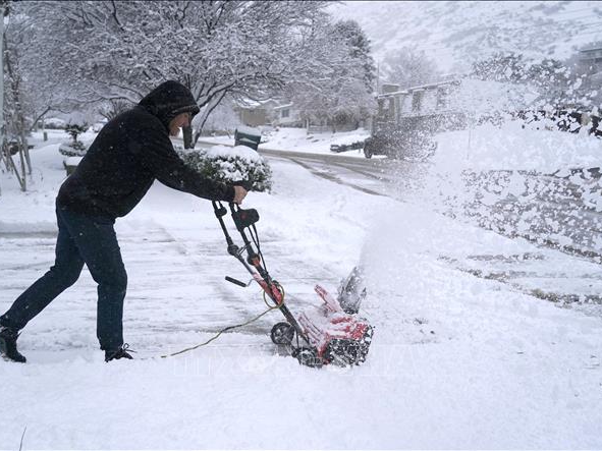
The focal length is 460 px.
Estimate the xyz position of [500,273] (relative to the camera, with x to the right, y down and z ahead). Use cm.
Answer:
(228, 55, 529)

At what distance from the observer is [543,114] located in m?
5.89

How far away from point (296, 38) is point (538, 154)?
279 inches

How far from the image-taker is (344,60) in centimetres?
1295

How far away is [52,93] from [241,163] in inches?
265

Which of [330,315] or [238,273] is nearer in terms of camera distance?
[330,315]

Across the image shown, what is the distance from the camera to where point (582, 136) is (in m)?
7.23

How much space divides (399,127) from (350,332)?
1770cm

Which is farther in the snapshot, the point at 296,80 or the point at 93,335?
the point at 296,80

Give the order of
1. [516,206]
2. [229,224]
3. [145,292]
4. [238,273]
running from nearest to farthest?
[145,292], [238,273], [229,224], [516,206]

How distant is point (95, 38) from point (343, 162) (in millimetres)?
13244

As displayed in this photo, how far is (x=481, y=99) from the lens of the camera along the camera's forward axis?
633 centimetres

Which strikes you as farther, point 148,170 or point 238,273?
point 238,273

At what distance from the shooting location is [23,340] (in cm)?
326

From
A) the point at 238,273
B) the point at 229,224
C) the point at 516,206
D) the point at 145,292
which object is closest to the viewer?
the point at 145,292

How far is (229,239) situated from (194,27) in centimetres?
904

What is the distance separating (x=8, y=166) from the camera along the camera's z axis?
42.5 feet

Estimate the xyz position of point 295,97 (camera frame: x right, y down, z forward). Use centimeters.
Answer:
(-16, -405, 1448)

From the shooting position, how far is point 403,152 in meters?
19.1

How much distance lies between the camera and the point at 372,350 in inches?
128

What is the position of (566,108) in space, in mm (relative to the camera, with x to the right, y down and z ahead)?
(3082, -1358, 5373)

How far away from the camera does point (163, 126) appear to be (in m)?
2.69

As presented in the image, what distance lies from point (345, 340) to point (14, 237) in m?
5.37
